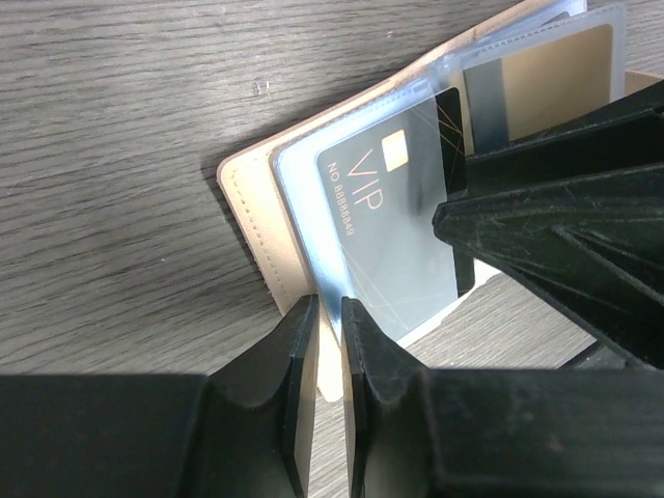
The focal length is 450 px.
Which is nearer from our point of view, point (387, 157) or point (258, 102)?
point (258, 102)

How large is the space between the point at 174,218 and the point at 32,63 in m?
0.045

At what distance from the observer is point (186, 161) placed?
116 millimetres

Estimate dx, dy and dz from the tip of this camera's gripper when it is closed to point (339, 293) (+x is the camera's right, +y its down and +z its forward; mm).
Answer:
(5, -4, 1)

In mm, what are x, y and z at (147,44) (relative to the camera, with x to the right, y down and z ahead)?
(-42, -47, 103)

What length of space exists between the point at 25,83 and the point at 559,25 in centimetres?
16.5

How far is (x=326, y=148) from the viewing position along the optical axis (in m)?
0.130

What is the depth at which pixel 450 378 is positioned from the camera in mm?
34

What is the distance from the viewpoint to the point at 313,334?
13.6 cm

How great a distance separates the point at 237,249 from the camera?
13.3cm

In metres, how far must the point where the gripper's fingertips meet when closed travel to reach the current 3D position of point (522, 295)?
0.128

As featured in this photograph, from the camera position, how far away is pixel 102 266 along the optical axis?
0.114 metres

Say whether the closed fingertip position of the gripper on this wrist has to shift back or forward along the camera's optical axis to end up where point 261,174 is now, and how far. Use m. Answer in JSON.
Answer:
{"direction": "back", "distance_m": 0.024}

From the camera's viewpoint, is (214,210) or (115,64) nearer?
(115,64)

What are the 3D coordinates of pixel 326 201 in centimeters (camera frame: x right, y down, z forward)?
(-0.2, -1.4, 13.5)

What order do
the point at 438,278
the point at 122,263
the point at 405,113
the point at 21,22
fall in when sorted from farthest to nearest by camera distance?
the point at 438,278 > the point at 405,113 > the point at 122,263 > the point at 21,22

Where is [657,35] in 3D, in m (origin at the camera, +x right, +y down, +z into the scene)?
(0.160, -0.105, 0.217)

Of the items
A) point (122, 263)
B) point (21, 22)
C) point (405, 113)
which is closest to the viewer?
point (21, 22)

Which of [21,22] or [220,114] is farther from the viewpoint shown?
[220,114]

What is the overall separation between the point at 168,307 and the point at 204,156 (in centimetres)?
4.4

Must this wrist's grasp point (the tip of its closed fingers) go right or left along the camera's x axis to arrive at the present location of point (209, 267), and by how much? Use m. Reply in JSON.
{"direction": "left", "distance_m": 0.033}

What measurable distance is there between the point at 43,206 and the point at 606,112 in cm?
15.6

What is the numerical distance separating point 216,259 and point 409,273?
0.234 feet

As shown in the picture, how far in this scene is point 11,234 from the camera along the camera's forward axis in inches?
3.98

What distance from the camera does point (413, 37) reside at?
14.1 cm

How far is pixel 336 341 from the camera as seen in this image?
16.3cm

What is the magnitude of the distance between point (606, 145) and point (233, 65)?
0.367ft
